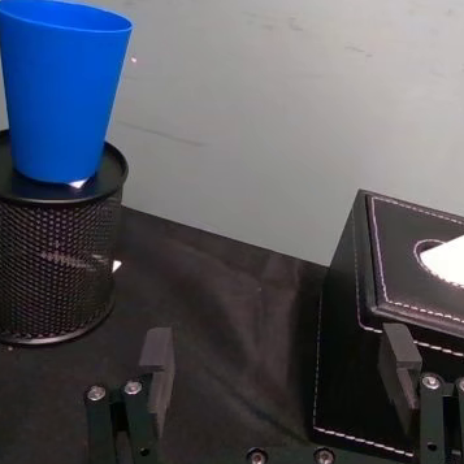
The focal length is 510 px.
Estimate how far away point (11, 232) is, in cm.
24.8
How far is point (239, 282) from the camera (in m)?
0.374
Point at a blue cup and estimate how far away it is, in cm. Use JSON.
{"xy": [63, 47], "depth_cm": 22.0}
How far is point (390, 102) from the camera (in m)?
0.606
